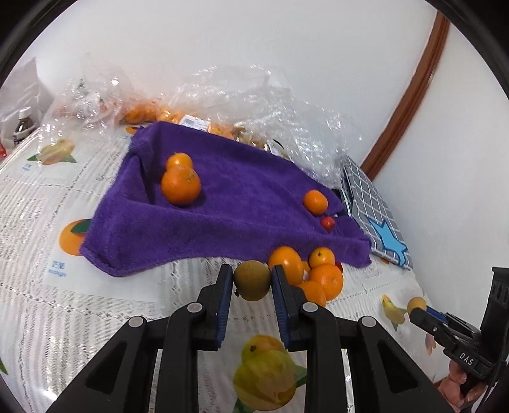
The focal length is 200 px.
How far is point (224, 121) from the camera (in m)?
0.38
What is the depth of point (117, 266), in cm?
11.3
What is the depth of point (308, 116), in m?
0.37
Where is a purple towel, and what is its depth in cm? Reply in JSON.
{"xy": [248, 211], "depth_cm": 24.2}
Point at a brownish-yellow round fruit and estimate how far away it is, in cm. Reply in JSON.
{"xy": [251, 275], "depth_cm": 11.6}
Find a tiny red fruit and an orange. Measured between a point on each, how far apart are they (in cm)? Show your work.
Tiny red fruit: at (327, 222), depth ≈ 28.7 cm
Orange: at (287, 257), depth ≈ 17.6 cm
Offset across the image ≈ 9.0 cm
Depth offset = 28.7 − 17.6 = 11.1 cm
Distance = √(offset across the image² + depth offset²) = √(9.0² + 11.1²) = 14.3 cm
